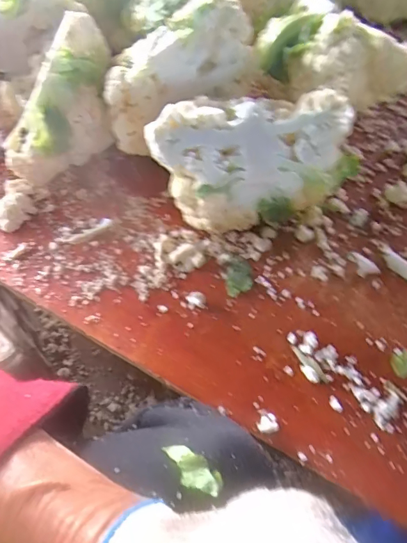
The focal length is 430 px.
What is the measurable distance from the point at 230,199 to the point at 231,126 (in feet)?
0.224

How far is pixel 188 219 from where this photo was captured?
404mm

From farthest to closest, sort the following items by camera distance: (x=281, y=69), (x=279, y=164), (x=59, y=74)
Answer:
(x=281, y=69)
(x=59, y=74)
(x=279, y=164)

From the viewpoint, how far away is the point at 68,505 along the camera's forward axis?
18.6 centimetres

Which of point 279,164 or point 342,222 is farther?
point 342,222

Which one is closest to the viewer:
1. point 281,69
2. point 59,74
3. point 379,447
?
point 379,447

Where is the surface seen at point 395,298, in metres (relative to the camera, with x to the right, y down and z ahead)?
(0.168, 0.023, 0.374)

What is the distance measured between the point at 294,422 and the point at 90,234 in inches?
10.14

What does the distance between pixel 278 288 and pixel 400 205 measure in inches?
6.34

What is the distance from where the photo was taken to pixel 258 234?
16.21 inches

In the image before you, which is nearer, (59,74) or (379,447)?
(379,447)

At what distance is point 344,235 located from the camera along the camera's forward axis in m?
0.412

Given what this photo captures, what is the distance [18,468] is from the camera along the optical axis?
0.664ft

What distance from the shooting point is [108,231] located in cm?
42.4

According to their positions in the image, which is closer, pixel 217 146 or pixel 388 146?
pixel 217 146

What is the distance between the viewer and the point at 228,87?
44.3cm

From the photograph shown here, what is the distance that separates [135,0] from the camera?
47.8 centimetres

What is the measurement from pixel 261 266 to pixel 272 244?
0.085 feet

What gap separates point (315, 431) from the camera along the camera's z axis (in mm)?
313

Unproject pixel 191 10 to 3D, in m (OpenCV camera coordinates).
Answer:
(-0.012, -0.260, 0.425)

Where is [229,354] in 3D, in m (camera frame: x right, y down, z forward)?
(0.021, 0.068, 0.348)

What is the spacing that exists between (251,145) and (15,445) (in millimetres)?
281
